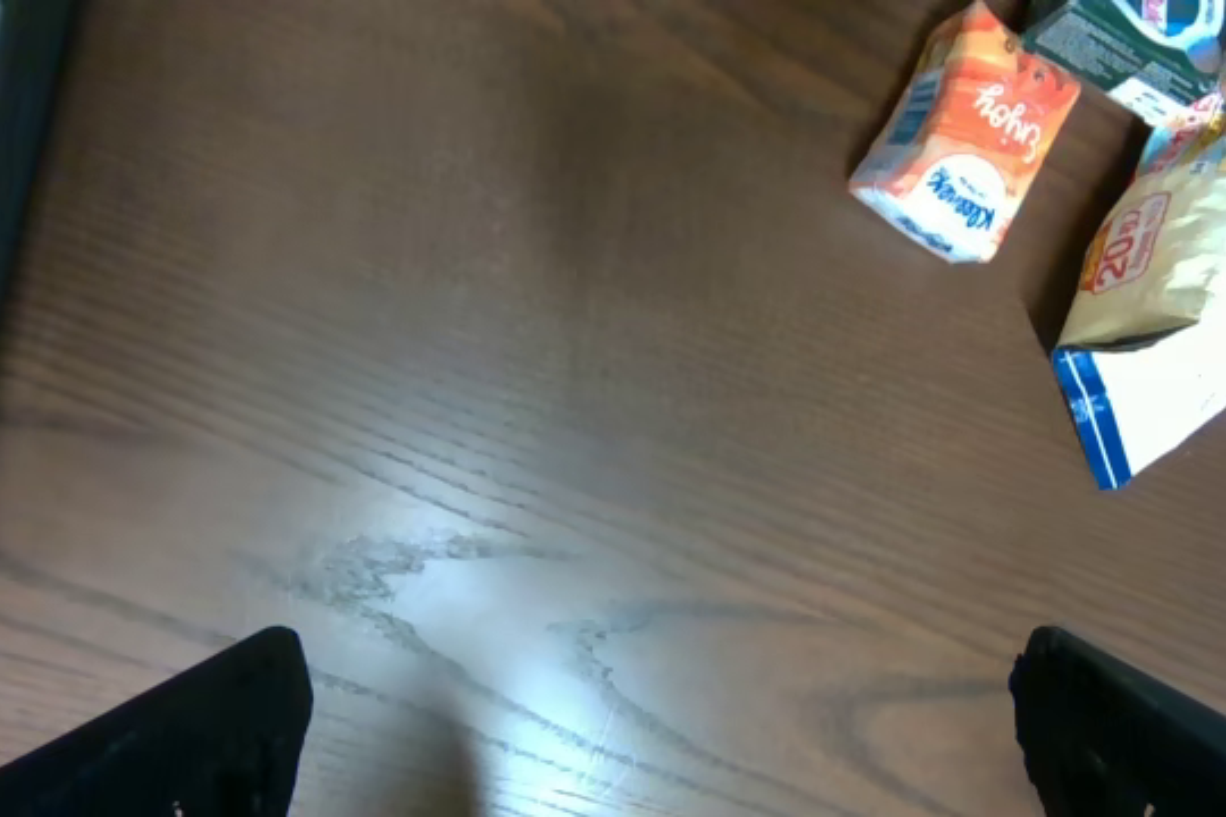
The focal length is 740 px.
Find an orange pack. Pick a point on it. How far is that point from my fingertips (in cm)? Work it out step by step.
Where the fingertips would meet: at (646, 671), depth ~ 9.5 cm
Orange pack: at (945, 173), depth ~ 24.6 cm
Ahead = object depth - fingertip depth = 24.6 - 9.5 = 15.1 cm
Right of the fingertips ~ 9.9 cm
Down from the fingertips ~ -11.3 cm
Total distance = sqrt(ahead**2 + right**2 + down**2) = sqrt(15.1**2 + 9.9**2 + (-11.3)**2) = 21.3 cm
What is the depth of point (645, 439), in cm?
28.1
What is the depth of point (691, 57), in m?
0.263
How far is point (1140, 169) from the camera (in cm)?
27.3
